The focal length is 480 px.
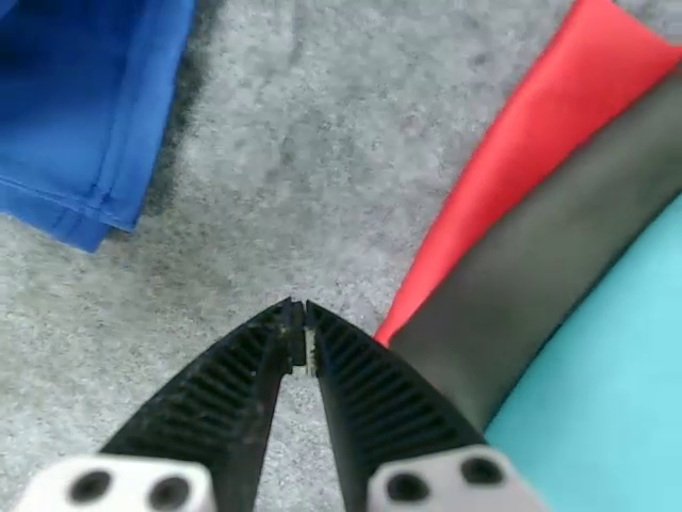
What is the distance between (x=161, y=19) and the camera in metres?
0.152

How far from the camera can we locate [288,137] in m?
0.168

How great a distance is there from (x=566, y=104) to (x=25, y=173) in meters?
0.184

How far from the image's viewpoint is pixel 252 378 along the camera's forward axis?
101mm

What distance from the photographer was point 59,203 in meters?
0.175

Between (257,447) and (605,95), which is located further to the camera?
(605,95)

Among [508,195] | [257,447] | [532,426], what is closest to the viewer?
[257,447]

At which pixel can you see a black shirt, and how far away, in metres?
(554, 277), 0.138 metres

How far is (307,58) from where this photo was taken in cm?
15.7

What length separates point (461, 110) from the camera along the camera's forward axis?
6.39 inches

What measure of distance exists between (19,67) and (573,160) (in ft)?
0.587

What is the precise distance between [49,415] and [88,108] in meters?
0.146

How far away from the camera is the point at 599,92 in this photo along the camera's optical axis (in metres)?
0.147

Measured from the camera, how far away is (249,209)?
0.179 meters

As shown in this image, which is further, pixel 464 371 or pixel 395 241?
pixel 395 241

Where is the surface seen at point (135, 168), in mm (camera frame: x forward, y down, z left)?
(171, -29, 70)

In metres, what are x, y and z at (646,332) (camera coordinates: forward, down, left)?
(0.122, 0.021, -0.078)

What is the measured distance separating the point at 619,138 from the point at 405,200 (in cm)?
6.8

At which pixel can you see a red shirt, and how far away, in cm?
[533, 160], 15.6 cm
